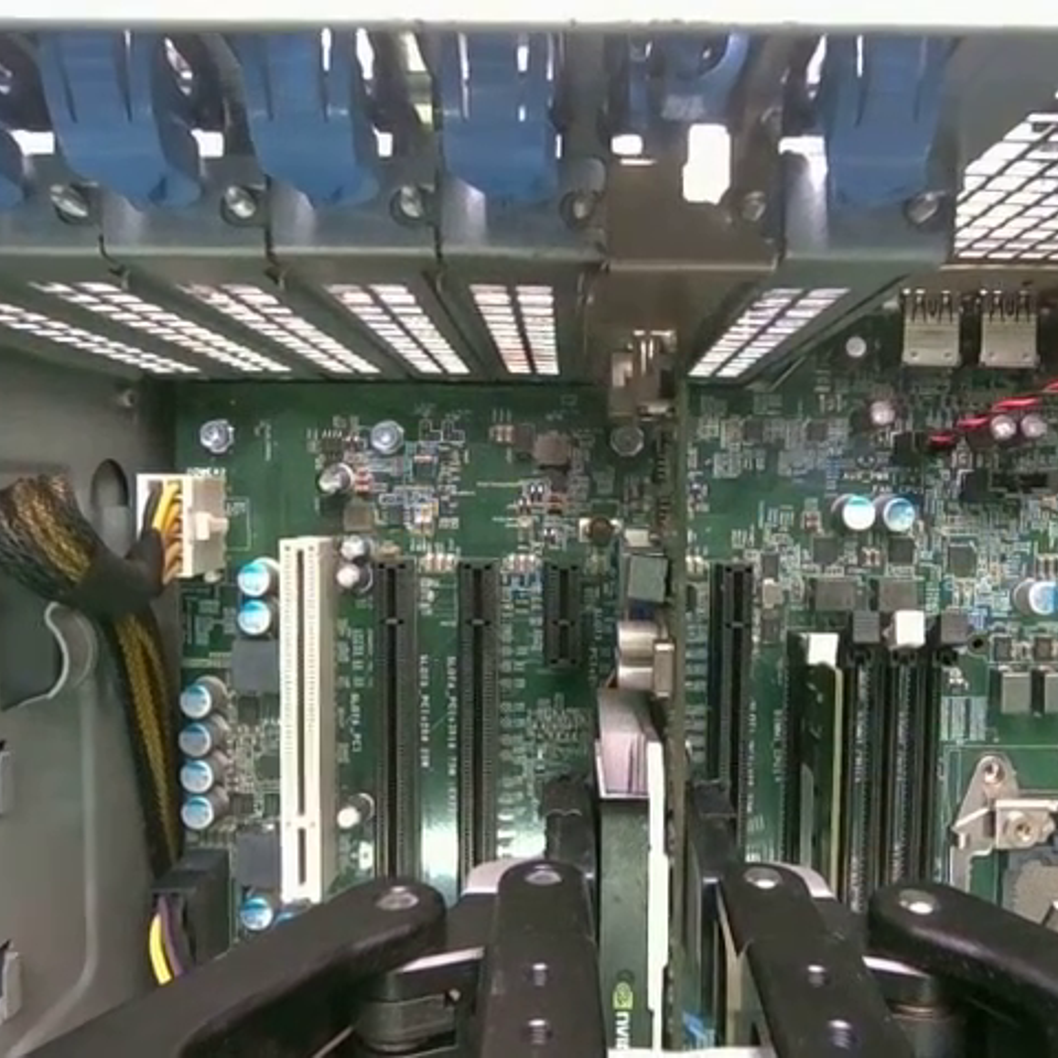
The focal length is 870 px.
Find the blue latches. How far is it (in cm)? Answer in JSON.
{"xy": [494, 113], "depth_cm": 8.9}
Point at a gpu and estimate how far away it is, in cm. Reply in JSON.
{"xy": [629, 772], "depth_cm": 14.1}
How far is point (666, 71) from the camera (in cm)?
9.2
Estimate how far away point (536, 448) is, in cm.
21.0
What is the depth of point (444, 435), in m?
0.211
